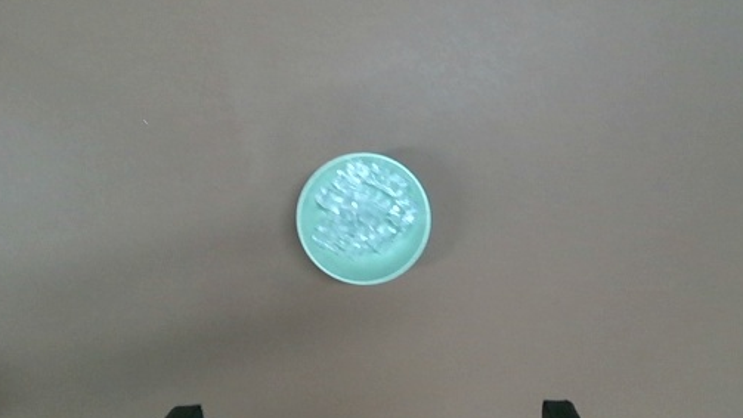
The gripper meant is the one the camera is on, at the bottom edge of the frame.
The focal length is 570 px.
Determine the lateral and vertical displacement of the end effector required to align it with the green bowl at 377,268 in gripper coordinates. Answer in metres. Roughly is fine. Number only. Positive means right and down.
(-0.02, 0.06)
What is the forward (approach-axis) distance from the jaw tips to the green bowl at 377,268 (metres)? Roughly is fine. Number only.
0.44
